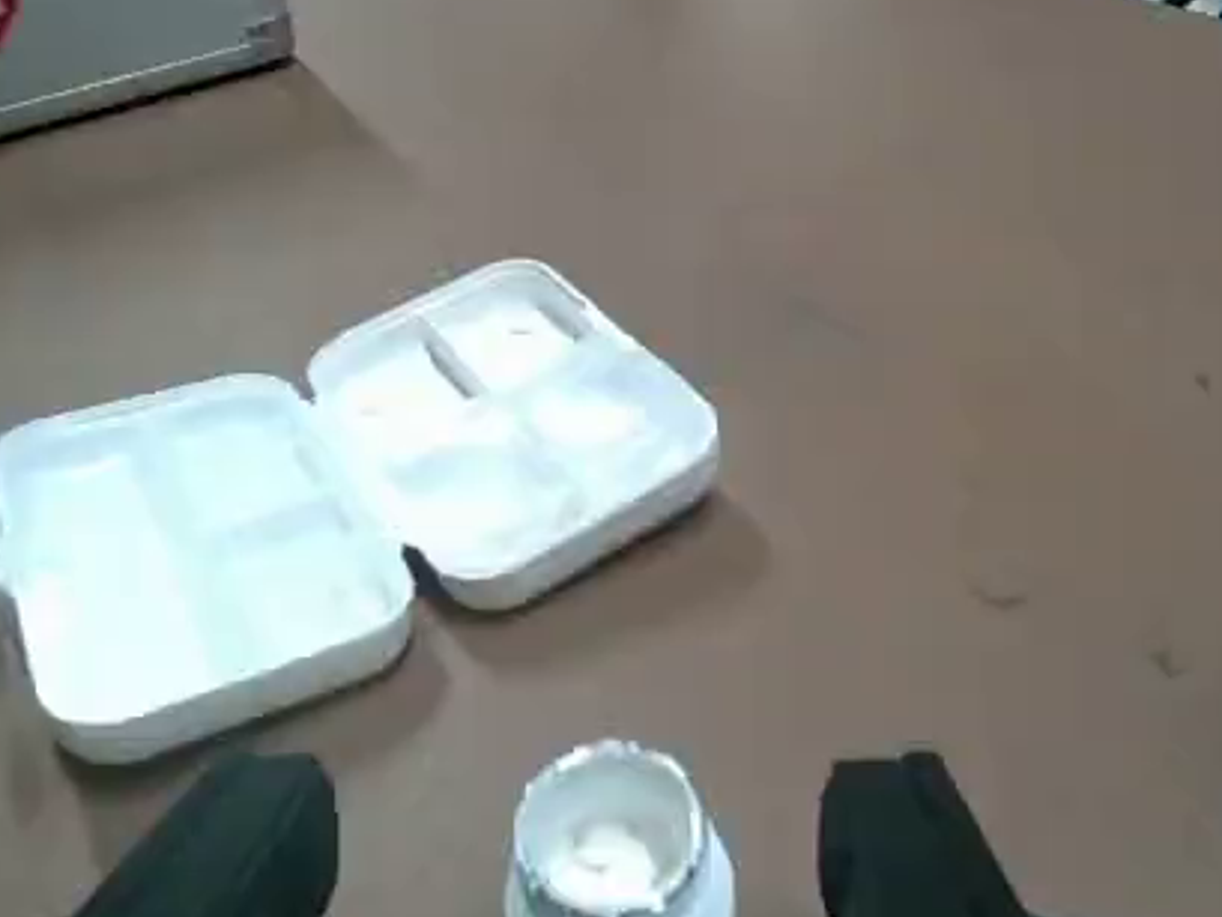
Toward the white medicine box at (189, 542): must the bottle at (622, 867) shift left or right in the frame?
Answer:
left
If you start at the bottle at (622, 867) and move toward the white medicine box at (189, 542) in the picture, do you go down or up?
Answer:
up
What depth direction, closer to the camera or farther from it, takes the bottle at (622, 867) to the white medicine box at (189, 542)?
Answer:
farther
